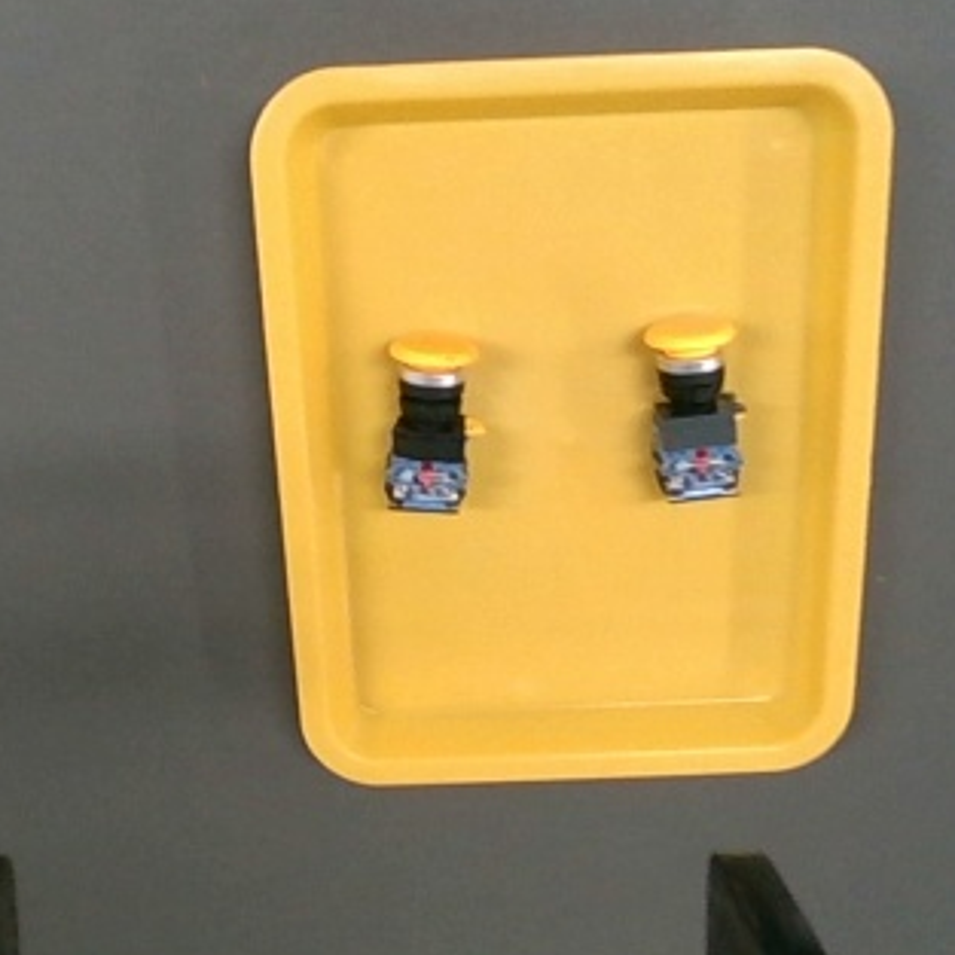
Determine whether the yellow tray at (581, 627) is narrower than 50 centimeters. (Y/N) Y.
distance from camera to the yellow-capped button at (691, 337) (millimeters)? 507 millimeters.
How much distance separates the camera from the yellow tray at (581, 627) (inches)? 23.1 inches.
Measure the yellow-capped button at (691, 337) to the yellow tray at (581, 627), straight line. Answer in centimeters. 16.0 centimeters.
